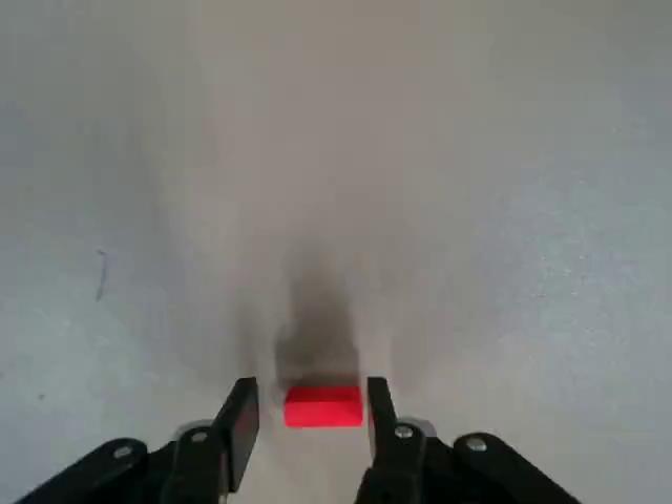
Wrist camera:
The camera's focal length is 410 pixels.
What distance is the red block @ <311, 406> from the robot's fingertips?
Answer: 0.3 in
